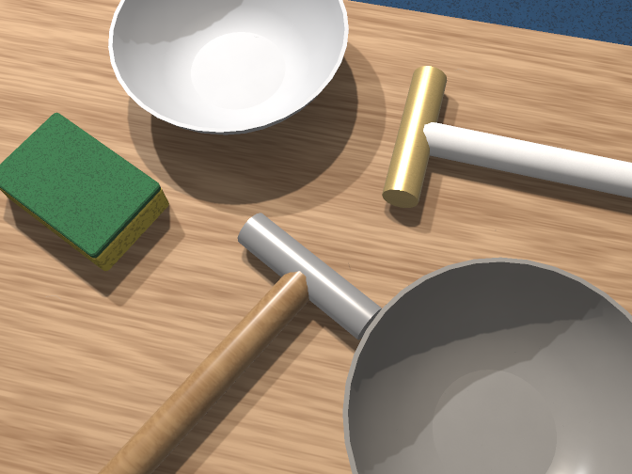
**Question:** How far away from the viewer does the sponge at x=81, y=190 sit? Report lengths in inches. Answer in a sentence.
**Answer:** The distance from the camera to the sponge at x=81, y=190 is 19.9 inches.

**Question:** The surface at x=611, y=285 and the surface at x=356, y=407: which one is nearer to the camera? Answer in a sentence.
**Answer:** Between the surface at x=356, y=407 and the surface at x=611, y=285, the nearer to the camera turns out to be the surface at x=356, y=407.

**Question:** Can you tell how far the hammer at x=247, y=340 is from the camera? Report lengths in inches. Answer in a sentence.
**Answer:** From the lens, the hammer at x=247, y=340 is about 18.2 inches away.

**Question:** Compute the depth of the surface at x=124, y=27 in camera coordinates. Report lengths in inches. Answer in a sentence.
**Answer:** The depth at the surface at x=124, y=27 is 21.6 inches.

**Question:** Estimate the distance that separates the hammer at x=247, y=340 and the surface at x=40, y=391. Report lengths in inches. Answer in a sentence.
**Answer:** The vector from the hammer at x=247, y=340 to the surface at x=40, y=391 has a length of 5.7 inches.

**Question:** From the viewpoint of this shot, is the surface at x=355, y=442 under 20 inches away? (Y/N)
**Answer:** Y

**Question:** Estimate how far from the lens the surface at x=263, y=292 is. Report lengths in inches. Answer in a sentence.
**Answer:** The distance from the camera to the surface at x=263, y=292 is 19.8 inches.

